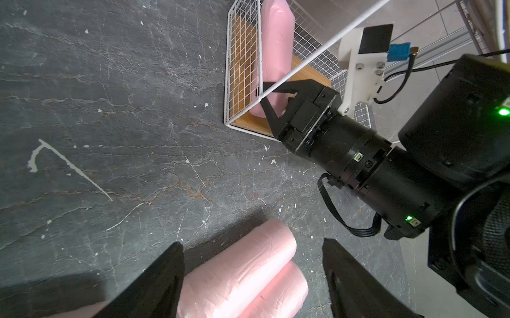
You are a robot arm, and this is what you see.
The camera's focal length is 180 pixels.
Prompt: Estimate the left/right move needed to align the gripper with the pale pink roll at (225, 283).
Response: Close to 2.6 cm left.

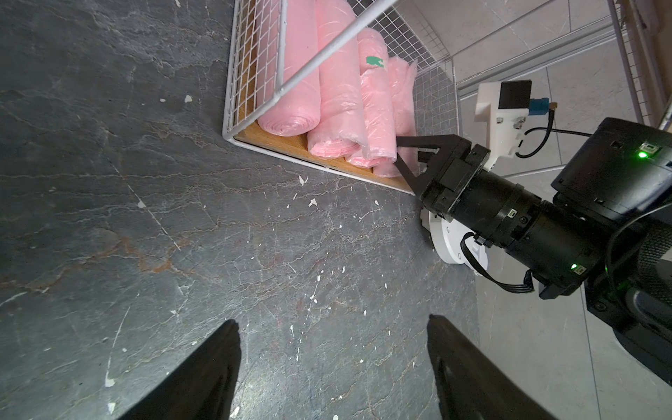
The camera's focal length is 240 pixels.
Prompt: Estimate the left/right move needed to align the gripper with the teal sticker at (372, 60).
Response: Close to 3.9 cm right.

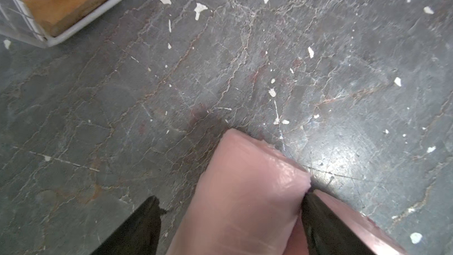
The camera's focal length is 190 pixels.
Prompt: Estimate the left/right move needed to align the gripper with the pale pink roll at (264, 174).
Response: Close to 1.5 cm right.

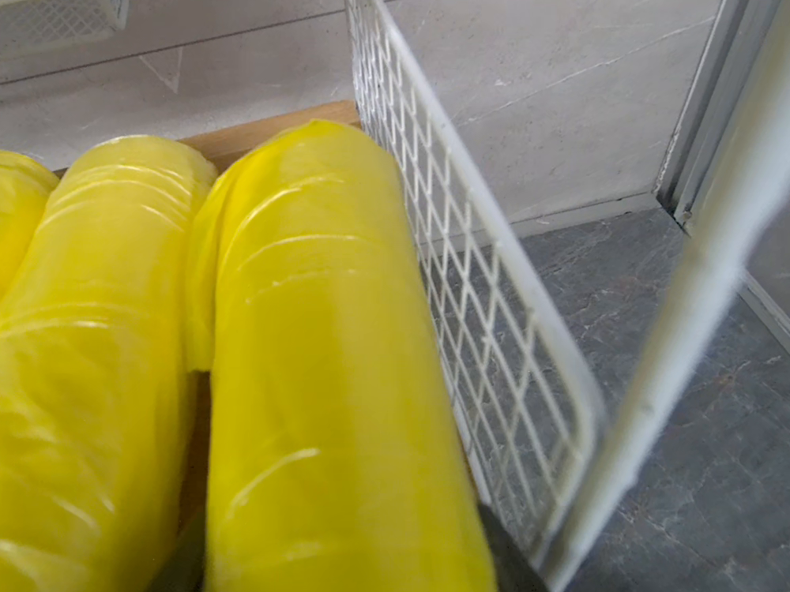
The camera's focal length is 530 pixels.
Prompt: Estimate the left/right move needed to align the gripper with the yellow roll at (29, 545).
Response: Close to 5.2 cm left.

